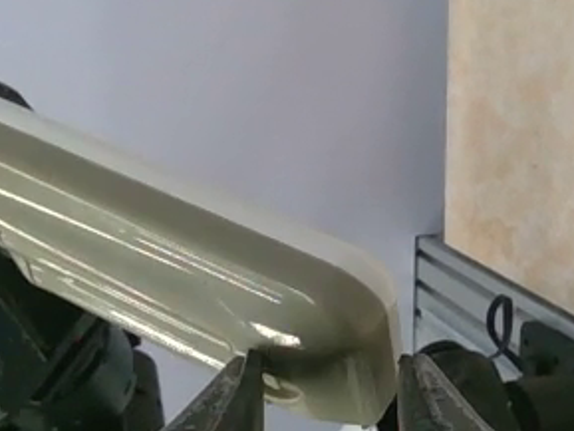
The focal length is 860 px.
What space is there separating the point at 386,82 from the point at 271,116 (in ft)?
0.359

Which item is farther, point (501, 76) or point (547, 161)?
point (501, 76)

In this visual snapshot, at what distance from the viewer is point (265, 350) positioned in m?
0.150

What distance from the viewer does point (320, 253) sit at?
0.144 metres

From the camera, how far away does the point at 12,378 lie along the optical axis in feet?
0.738

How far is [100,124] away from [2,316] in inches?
20.68

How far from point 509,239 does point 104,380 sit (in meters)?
0.400

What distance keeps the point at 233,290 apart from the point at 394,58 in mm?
650

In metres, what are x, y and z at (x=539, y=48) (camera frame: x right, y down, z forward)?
(0.174, -0.114, 0.584)

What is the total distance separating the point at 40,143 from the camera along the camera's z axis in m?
0.163

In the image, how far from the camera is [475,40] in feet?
2.211

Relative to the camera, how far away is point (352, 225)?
79.2 cm

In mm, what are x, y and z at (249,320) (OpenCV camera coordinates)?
(-6, 18, 148)

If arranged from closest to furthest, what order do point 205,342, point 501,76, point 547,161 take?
point 205,342, point 547,161, point 501,76

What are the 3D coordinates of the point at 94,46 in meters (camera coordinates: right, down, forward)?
(-0.152, -0.134, 0.705)

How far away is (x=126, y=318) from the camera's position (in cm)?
16.9

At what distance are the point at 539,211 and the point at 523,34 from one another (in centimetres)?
12.6

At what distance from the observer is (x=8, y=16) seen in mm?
686

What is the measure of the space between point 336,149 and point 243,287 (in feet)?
2.086

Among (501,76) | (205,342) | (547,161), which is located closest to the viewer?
(205,342)

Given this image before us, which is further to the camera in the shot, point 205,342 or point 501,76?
point 501,76

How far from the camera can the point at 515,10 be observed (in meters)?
0.608
